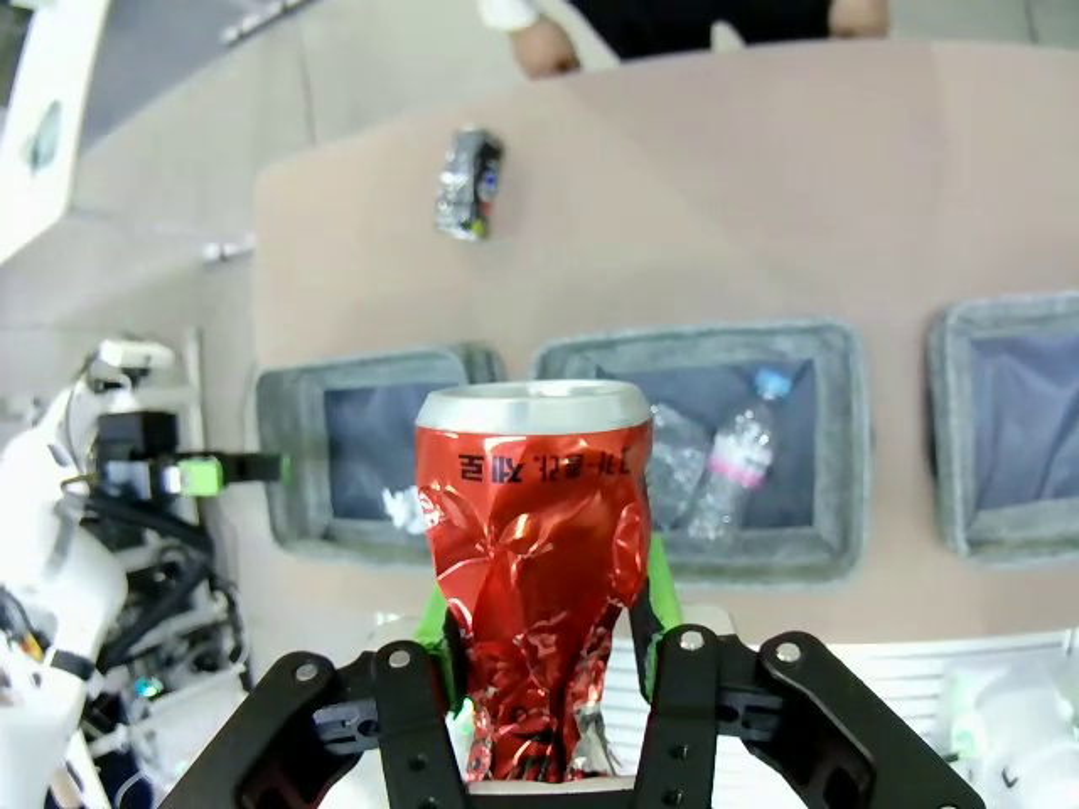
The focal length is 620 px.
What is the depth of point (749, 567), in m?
0.529
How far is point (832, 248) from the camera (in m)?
0.510
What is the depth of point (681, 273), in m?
0.566
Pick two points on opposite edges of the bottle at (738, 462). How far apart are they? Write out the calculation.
True span ≈ 16.3 cm
Endpoints: (713, 544), (768, 370)
Span in the image = √((768 − 713)² + (544 − 370)²) = 182 px
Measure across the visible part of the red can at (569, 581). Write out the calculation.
True span ≈ 4.1 cm
Endpoints: (439, 581), (643, 581)
Span in the image = 643 − 439 = 204 px
